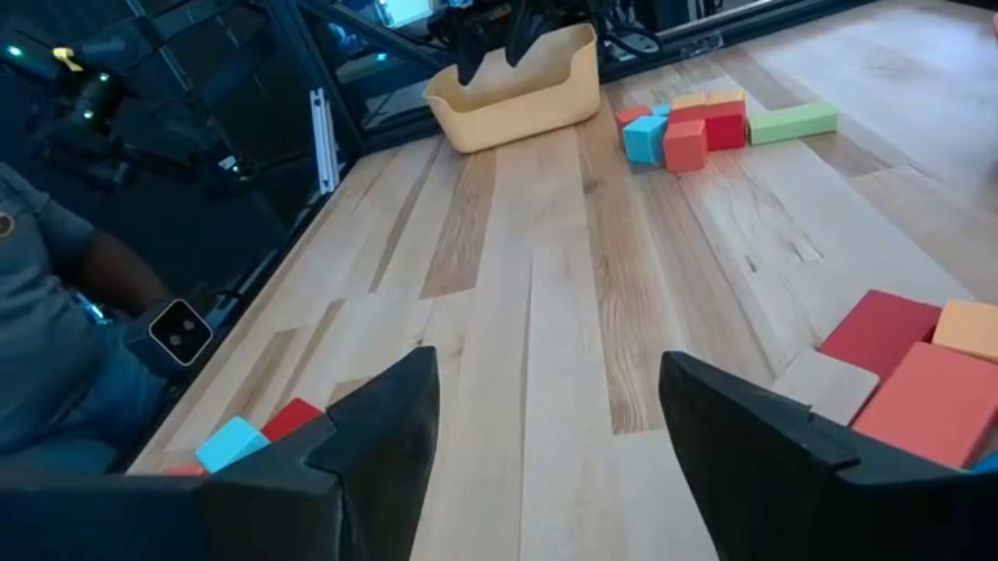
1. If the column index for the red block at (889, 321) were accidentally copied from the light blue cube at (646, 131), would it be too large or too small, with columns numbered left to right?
too small
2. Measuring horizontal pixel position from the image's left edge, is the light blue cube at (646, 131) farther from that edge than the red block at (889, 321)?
no
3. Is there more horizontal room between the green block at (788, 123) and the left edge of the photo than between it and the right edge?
yes
